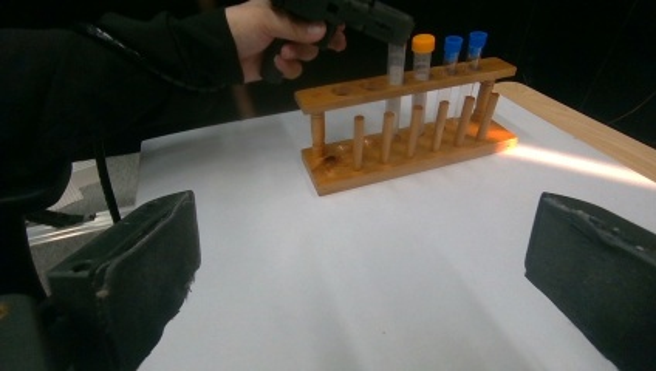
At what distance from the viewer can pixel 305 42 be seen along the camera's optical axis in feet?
1.05

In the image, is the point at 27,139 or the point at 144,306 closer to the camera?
the point at 144,306

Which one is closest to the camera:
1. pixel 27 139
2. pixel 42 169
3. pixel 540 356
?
pixel 540 356

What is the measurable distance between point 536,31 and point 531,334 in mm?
1412

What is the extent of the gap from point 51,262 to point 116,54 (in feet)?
3.89

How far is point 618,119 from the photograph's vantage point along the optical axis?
4.064 feet

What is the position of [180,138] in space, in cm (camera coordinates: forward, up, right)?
(43.7, 6.1, -19.2)

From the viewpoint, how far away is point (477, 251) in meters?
0.28

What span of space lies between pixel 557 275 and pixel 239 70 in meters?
0.32

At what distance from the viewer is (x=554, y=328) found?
0.744 feet

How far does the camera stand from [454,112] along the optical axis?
455 mm

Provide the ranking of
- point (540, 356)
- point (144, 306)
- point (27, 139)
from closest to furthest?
point (144, 306) → point (540, 356) → point (27, 139)

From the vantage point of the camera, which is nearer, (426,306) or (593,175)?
(426,306)

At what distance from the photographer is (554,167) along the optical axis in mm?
360

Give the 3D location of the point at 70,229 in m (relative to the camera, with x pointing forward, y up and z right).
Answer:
(1.225, -0.164, -0.944)

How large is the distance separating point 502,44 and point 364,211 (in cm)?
138.8

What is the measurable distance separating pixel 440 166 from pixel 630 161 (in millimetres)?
239

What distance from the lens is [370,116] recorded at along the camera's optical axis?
458 mm

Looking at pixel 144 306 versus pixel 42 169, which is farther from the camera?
pixel 42 169

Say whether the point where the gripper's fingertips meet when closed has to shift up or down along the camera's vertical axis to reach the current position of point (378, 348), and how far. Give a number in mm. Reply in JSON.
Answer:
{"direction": "down", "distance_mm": 102}

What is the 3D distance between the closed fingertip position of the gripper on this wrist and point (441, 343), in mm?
163

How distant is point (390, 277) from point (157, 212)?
21.8 centimetres

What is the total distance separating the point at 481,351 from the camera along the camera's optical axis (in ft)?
0.71

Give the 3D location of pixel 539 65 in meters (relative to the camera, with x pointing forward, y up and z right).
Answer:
(1.320, 0.473, 0.837)

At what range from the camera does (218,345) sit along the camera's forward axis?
0.746ft

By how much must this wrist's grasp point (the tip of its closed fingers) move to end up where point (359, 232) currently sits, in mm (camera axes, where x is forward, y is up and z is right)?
(188, -36, 20)

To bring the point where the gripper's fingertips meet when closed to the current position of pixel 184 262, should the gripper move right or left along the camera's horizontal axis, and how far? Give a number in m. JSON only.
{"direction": "left", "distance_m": 0.044}
